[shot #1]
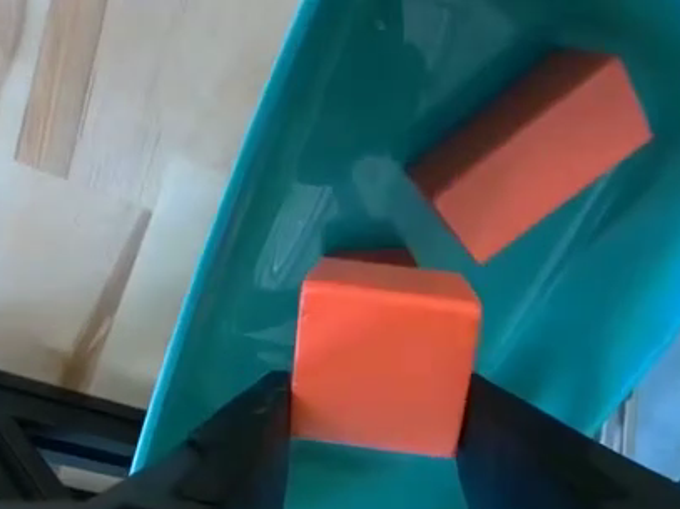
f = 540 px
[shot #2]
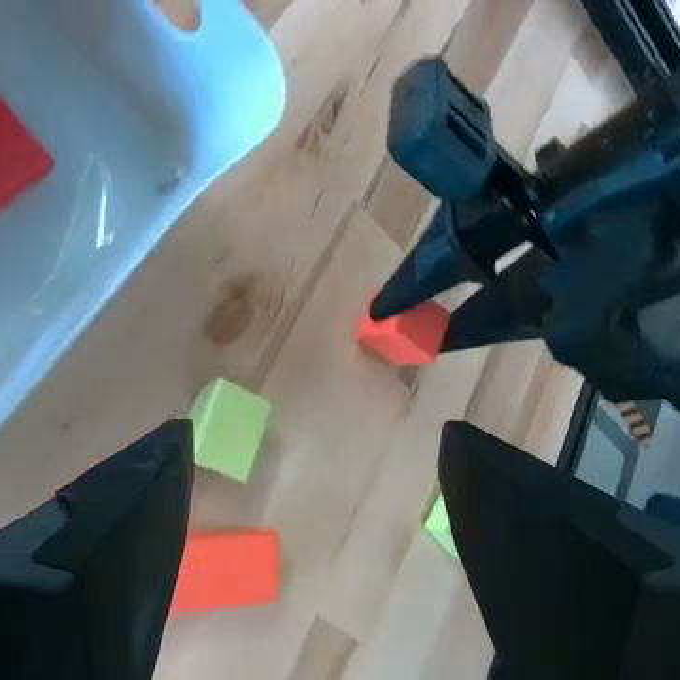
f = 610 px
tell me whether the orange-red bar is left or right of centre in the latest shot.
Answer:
Left
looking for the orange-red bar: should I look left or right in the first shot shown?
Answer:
Right
